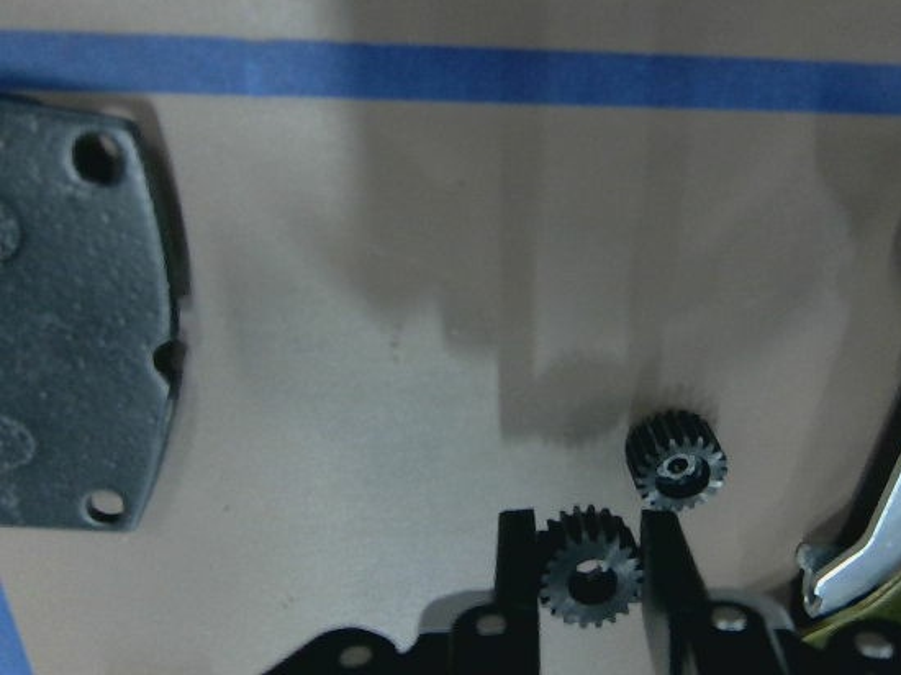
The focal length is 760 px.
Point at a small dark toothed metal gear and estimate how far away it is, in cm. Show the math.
Location: (675, 457)
Edge pixels: (654, 415), (696, 504)
Size in pixels = √((696 - 654)² + (504 - 415)²) = 98 px
Real size ≈ 2.3 cm
Distance from the camera = focal length × real size / size in pixels = 760 × 2.3 / 98 = 17.8 cm
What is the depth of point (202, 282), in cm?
14.8
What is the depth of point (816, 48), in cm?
14.4
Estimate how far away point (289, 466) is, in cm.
17.0
